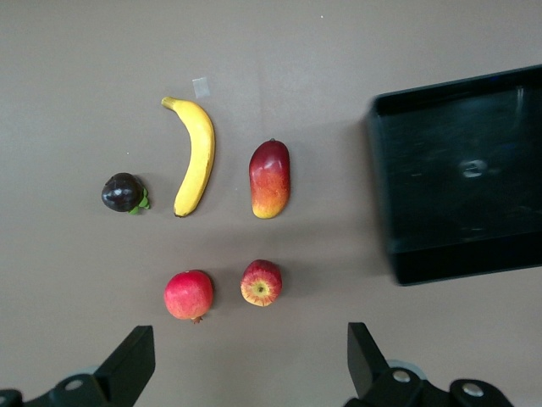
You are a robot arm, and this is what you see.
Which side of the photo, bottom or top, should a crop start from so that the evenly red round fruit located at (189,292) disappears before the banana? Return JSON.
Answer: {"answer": "bottom"}
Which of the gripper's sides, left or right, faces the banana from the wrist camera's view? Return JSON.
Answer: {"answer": "left"}
